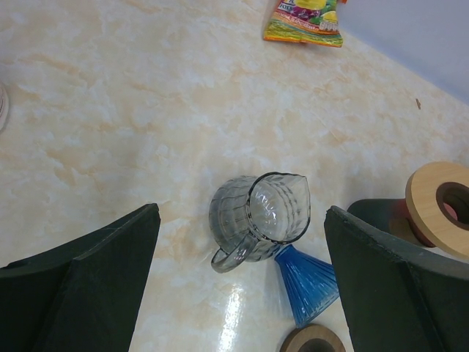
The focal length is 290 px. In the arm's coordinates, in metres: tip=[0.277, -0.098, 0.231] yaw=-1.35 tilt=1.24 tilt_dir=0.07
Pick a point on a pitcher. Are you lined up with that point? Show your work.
Pitcher: at (260, 213)
Where the gripper would land if lowered straight down: (167, 248)
Error right in the image ≈ 0.111 m
Error up in the image ≈ 0.048 m
Image right, in the arm's axes = (cos(yaw), sin(yaw)) = (cos(-1.35), sin(-1.35)) = (0.219, -0.976)
Image up, in the arm's axes = (-sin(yaw), cos(yaw)) = (0.976, 0.219)
Move = error right · image right + error up · image up = 0.111 · (0.219, -0.976) + 0.048 · (0.976, 0.219) = (0.071, -0.098) m
Goal = tip + move = (0.277, -0.098) + (0.071, -0.098) = (0.348, -0.196) m
Length of the move = √(0.071² + (-0.098)²) = 0.121 m
Lined up (within 0.02 m)? 0.121 ≥ 0.02, so no
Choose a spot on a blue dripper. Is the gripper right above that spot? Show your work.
Blue dripper: at (308, 283)
Where the gripper would land if lowered straight down: (167, 248)
Error right in the image ≈ 0.163 m
Error up in the image ≈ -0.039 m
Image right, in the arm's axes = (cos(yaw), sin(yaw)) = (cos(-1.35), sin(-1.35)) = (0.219, -0.976)
Image up, in the arm's axes = (-sin(yaw), cos(yaw)) = (0.976, 0.219)
Move = error right · image right + error up · image up = 0.163 · (0.219, -0.976) + (-0.039) · (0.976, 0.219) = (-0.002, -0.168) m
Goal = tip + move = (0.277, -0.098) + (-0.002, -0.168) = (0.275, -0.266) m
Length of the move = √((-0.002)² + (-0.168)²) = 0.168 m
Lined up (within 0.02 m)? 0.168 ≥ 0.02, so no
